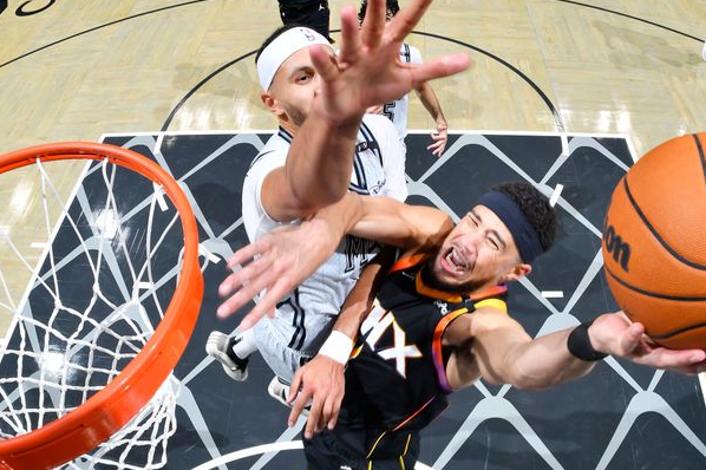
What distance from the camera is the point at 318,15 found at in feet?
19.5

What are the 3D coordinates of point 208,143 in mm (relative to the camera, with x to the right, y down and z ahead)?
(-1218, -772, 5916)

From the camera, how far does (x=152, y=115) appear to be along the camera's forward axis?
633 centimetres

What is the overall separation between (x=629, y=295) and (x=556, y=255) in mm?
2948

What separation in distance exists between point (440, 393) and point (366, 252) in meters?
0.62

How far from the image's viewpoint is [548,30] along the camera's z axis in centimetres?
735

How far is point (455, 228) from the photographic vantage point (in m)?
2.54

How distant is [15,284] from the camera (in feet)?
16.2

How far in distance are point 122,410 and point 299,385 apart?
59cm

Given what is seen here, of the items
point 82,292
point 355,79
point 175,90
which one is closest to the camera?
point 355,79

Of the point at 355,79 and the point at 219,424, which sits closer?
the point at 355,79

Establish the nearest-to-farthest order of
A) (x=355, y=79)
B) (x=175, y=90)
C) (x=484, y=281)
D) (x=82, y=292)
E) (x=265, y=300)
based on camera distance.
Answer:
(x=355, y=79), (x=265, y=300), (x=484, y=281), (x=82, y=292), (x=175, y=90)

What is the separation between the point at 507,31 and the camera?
7313 mm

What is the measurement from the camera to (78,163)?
586 centimetres

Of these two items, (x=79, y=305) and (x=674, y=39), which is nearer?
(x=79, y=305)

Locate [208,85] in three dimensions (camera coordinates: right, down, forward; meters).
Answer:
(-1.38, -1.42, 6.67)

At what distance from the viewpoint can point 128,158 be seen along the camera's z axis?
3051 mm

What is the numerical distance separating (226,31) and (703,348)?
21.7 ft

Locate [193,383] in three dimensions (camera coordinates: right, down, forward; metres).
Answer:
(-0.96, 0.88, 4.26)

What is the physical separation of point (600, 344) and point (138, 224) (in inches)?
161

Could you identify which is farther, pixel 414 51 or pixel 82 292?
pixel 82 292

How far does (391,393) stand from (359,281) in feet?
1.43

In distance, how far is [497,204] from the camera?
2539 millimetres
